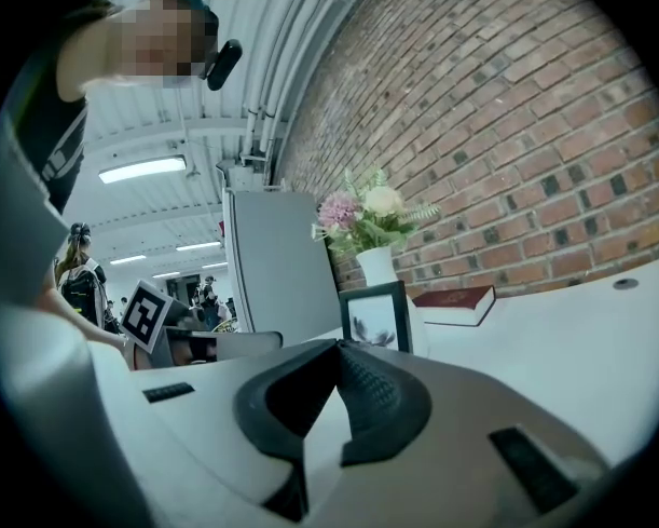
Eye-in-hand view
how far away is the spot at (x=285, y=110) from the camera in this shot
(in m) 1.350 meters
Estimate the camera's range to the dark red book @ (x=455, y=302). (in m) 0.316 meters
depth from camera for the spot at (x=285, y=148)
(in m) 1.615 meters
